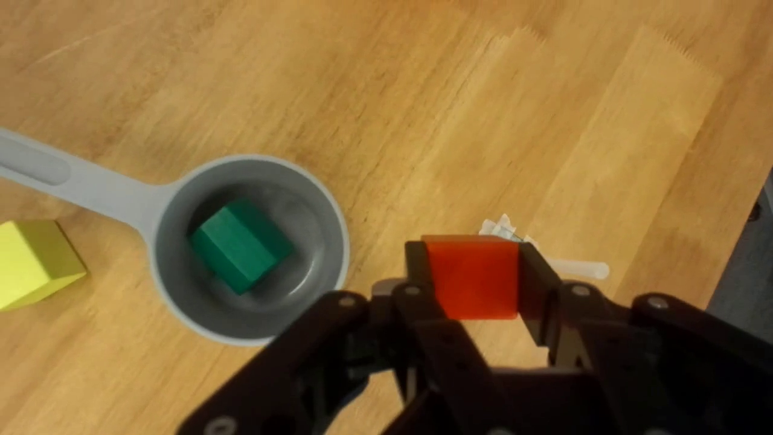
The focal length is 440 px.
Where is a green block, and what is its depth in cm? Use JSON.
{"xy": [241, 244], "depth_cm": 21.7}
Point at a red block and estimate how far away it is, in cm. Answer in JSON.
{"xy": [474, 280], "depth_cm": 16.1}
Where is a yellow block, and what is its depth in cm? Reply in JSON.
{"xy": [36, 263], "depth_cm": 20.8}
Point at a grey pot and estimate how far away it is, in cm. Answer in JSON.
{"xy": [308, 200], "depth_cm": 23.9}
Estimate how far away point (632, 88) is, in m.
0.316
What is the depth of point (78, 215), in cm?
23.9
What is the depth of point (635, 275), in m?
0.305
